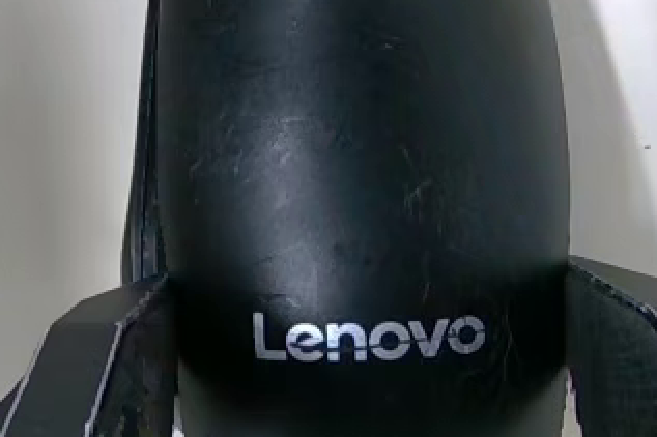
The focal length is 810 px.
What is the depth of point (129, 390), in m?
0.07
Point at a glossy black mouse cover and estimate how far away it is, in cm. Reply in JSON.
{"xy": [361, 129], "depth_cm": 9.0}
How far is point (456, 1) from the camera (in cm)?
9.9
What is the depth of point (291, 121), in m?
0.09
